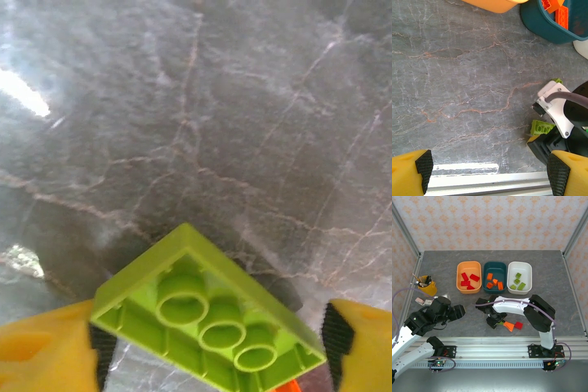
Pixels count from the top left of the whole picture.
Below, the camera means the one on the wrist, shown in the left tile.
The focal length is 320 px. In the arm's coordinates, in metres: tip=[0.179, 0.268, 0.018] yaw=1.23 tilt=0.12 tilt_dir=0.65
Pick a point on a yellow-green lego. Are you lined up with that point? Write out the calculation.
Yellow-green lego: at (202, 319)
Going straight down, the gripper lands at: (219, 313)
Gap right in the picture ≈ -0.005 m
Gap up in the picture ≈ 0.008 m
Picture right, in the arm's axes = (cos(yaw), sin(yaw)) = (cos(1.23), sin(1.23)) = (0.334, 0.942)
Picture up, in the arm's axes = (-sin(yaw), cos(yaw)) = (-0.942, 0.334)
Move = gap right * picture right + gap up * picture up = -0.005 * (0.334, 0.942) + 0.008 * (-0.942, 0.334) = (-0.009, -0.002) m
Target = tip + move = (0.179, 0.268) + (-0.009, -0.002) = (0.170, 0.266) m
Length of the move = sqrt((-0.009)^2 + (-0.002)^2) = 0.009 m
Lined up (within 0.02 m)? 0.009 < 0.02, so yes
